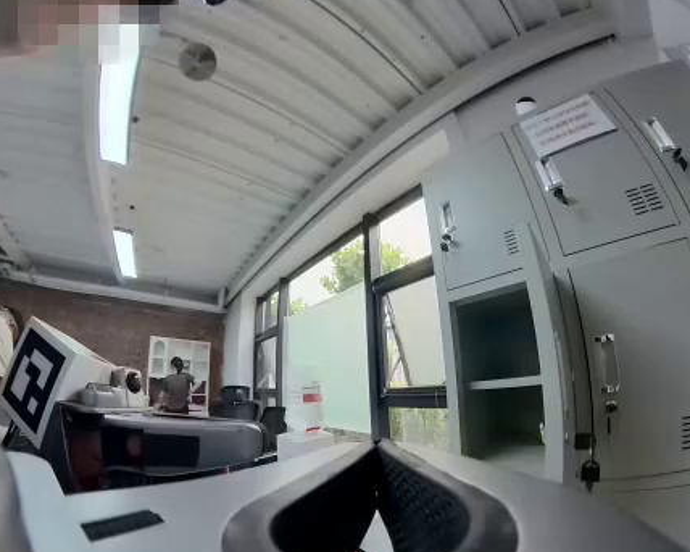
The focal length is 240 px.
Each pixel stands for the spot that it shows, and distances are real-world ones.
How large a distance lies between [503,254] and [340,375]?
1763 millimetres

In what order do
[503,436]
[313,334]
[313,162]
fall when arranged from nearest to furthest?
1. [503,436]
2. [313,162]
3. [313,334]

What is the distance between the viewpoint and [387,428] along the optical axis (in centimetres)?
144.2

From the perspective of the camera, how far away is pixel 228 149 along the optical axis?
179.2 centimetres

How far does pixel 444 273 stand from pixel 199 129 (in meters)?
1.972

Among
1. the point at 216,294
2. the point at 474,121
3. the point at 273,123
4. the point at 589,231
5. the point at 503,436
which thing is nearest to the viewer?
the point at 589,231

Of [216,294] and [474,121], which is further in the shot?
[216,294]

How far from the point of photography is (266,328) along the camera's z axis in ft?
11.099

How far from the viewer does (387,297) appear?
1.829 meters

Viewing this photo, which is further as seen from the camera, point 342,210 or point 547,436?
point 342,210

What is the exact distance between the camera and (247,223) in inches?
103.26

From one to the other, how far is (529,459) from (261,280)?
327.5 cm

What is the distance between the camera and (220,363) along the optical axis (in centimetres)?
365.3

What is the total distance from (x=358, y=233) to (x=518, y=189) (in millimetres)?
1762

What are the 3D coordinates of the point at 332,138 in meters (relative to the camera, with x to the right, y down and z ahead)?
(-0.109, -1.040, 1.780)

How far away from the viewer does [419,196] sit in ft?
5.906

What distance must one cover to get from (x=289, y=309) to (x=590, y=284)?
2.959 meters

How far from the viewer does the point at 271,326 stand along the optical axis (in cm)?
326.2

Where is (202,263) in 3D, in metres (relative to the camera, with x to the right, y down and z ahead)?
(-1.973, -0.211, 3.244)

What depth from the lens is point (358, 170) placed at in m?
1.823

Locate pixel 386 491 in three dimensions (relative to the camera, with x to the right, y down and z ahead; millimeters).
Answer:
(15, 91, 78)

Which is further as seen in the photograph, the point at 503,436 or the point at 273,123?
the point at 273,123

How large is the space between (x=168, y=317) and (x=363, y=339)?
335.2 cm
